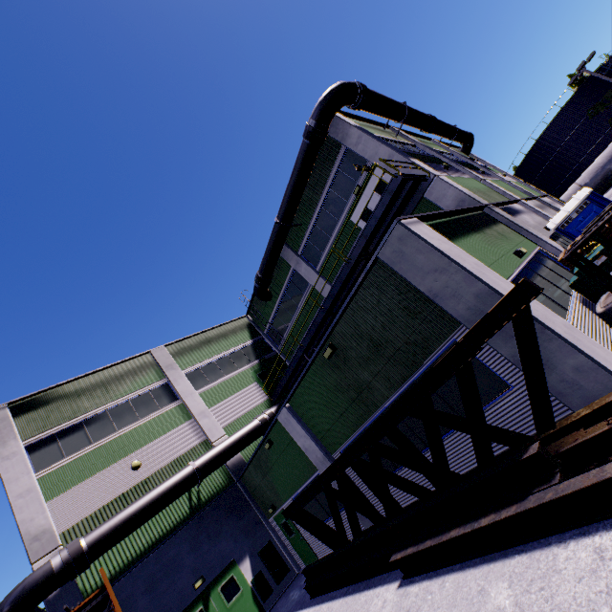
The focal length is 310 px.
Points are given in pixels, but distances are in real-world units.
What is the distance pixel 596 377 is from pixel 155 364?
20.9 m

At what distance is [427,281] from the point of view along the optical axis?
22.0 feet

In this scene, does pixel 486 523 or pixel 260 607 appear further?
pixel 260 607

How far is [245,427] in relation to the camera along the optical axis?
1761 centimetres

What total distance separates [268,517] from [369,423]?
10.4 metres

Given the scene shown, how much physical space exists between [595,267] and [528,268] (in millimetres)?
3235

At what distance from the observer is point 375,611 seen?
627 centimetres

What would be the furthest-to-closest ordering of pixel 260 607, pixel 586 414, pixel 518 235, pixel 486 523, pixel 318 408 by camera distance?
1. pixel 260 607
2. pixel 518 235
3. pixel 318 408
4. pixel 586 414
5. pixel 486 523

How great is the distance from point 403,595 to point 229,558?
38.4 feet

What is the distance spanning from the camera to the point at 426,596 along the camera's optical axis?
17.4 ft

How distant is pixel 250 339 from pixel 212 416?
23.3 ft

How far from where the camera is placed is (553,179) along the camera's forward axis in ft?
144

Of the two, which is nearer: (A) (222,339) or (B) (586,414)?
(B) (586,414)

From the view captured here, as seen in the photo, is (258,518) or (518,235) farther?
(258,518)

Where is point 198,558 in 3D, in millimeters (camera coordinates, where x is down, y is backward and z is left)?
(11449, -13852, 4870)

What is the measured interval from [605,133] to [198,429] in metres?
56.2

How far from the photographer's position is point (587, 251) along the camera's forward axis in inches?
345

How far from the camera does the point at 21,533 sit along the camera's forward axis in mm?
12320

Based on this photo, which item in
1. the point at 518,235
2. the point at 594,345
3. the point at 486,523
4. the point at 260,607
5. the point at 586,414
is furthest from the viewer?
the point at 260,607

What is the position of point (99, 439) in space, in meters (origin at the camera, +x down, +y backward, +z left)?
(6.93, -15.89, 10.70)

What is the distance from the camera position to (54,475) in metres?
14.1

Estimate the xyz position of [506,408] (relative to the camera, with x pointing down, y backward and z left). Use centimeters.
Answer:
(220, -654, -428)

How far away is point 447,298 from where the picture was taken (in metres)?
6.52
